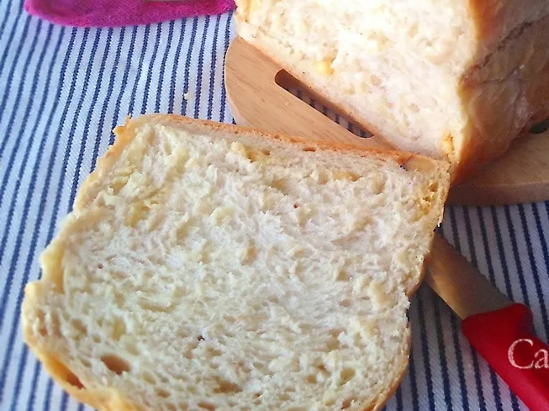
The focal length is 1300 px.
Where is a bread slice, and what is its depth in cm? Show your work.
Location: (234, 283)
Edges: (25, 324), (429, 246)
Apparent span = sqrt((429 - 25)^2 + (324 - 246)^2) = 411 px
Actual span ≈ 12.0 cm
Distance = focal length * actual span / apparent span = 1300 * 12.0 / 411 = 38.0 cm
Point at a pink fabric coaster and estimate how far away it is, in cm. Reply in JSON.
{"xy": [103, 2], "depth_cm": 51.0}
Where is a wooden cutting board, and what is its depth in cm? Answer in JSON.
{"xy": [524, 159], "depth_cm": 43.4}
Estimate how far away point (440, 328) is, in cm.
39.1
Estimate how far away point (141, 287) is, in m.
0.377
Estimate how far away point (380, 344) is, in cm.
36.9
